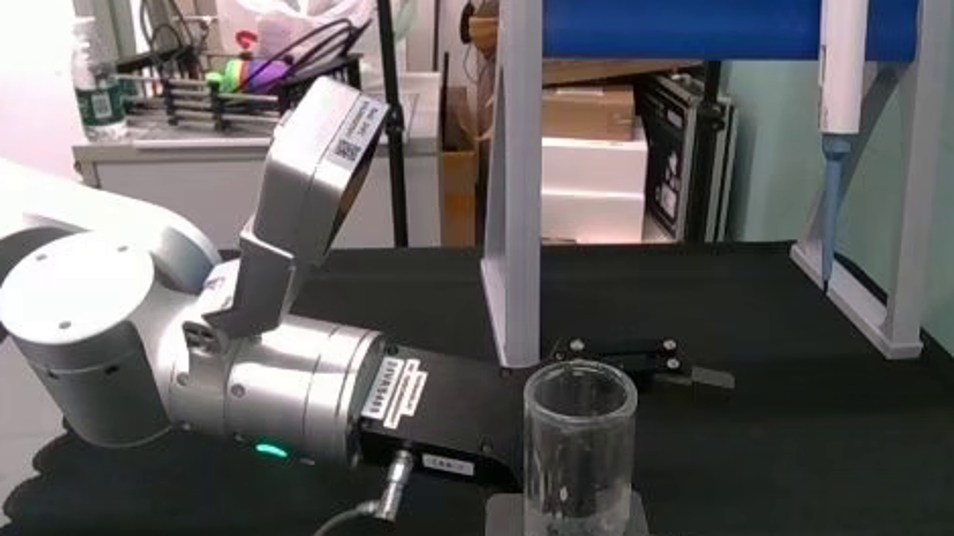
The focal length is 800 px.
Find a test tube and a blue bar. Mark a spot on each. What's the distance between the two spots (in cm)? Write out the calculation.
Test tube: at (579, 405), depth ≈ 14.7 cm
Blue bar: at (697, 5), depth ≈ 51.1 cm
Offset in the image plane ≈ 20.7 cm
Depth offset = 51.1 - 14.7 = 36.4 cm
Total distance = sqrt(offset in the image plane^2 + depth offset^2) = sqrt(20.7^2 + 36.4^2) = 41.9 cm
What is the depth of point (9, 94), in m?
2.708
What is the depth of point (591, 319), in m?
0.621
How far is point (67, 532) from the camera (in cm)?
40.6
